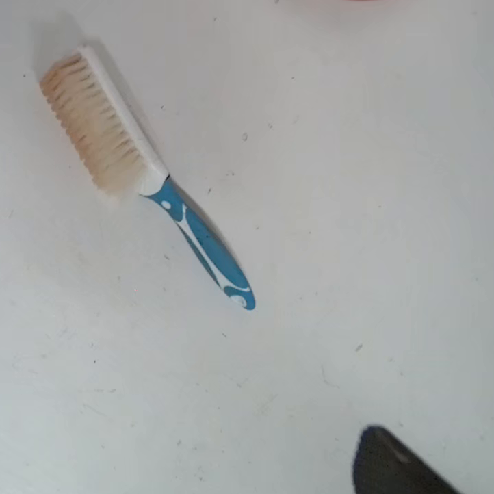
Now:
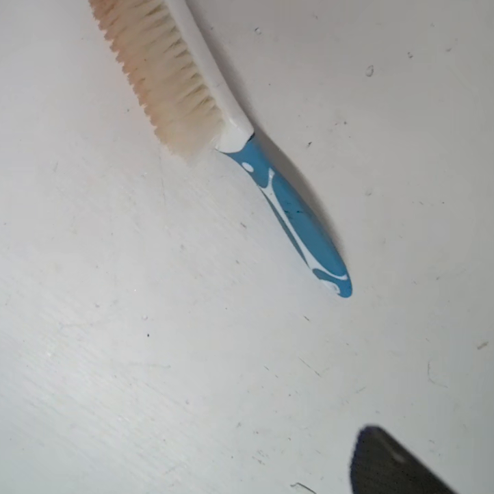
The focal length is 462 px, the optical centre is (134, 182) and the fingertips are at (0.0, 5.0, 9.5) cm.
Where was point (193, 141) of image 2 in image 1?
[124, 182]
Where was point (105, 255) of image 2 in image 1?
[54, 289]
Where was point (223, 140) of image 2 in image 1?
[146, 182]
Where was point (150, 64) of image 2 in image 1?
[89, 124]
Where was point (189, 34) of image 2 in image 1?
[116, 103]
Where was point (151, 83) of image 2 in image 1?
[90, 138]
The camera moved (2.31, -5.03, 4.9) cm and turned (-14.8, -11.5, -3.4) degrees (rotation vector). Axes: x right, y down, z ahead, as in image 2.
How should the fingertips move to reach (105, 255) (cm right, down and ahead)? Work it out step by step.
Same point in image 1: (54, 289)
Lens distortion: small
Corrected for the turn = (54, 289) rotated by (14.8, 11.5, 3.4) degrees = (146, 165)
Shift in y = 165 - 255 = -90 px
Pixels from centre = 165 - 182 = -17 px
Depth = (focal length * move down - pixels from centre * move ahead) / shift = (462 * (-5.03) - (-17) * 4.9) / (-90) = (-2323.86 - (-83.3)) / (-90) = -2240.56 / (-90) = 24.9 cm
Right of the camera: about -1.6 cm
Down from the camera: about 3.7 cm
Offset = (right, down, depth) - fingertips = (-1.6, 3.7, 24.9) - (0.0, 5.0, 9.5) = (-1.6, -1.3, 15.4) cm
Between the fingers? no
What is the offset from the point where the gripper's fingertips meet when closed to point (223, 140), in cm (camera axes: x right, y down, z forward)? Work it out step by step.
Same point in image 1: (146, 182)
Lens distortion: small
Corrected for the turn = (146, 182) rotated by (14.8, 11.5, 3.4) degrees = (247, 62)
Shift in y = 62 - 140 = -78 px
Pixels from centre = 62 - 182 = -120 px
Depth = (focal length * move down - pixels from centre * move ahead) / shift = (462 * (-5.03) - (-120) * 4.9) / (-78) = (-2323.86 - (-588)) / (-78) = -1735.86 / (-78) = 22.3 cm
Right of the camera = (x - centre x) * depth / focal length = (223 - 134) * 22.3 / 462 = 4.3 cm
Down from the camera = (y - centre y) * depth / focal length = (140 - 182) * 22.3 / 462 = -2.0 cm
Offset = (right, down, depth) - fingertips = (4.3, -2.0, 22.3) - (0.0, 5.0, 9.5) = (4.3, -7.0, 12.8) cm
Between the fingers? no
